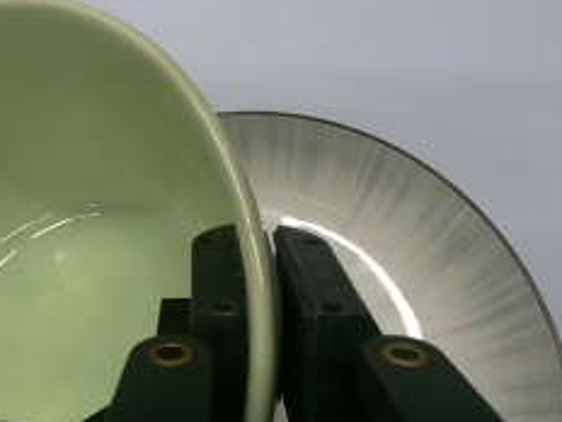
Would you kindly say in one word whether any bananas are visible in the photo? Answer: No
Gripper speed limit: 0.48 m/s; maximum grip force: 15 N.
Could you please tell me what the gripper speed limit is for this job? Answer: 0.48 m/s
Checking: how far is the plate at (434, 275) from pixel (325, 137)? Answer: approximately 2.2 inches
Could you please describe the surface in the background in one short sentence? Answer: It is a plain, pale surface with a slightly bluish-grey tint.
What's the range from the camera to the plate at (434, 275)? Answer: approximately 6.7 inches
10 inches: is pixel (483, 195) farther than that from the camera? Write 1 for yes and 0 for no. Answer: 0
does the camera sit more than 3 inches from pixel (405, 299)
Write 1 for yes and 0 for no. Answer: 1
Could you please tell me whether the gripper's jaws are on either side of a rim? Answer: Yes, they are.
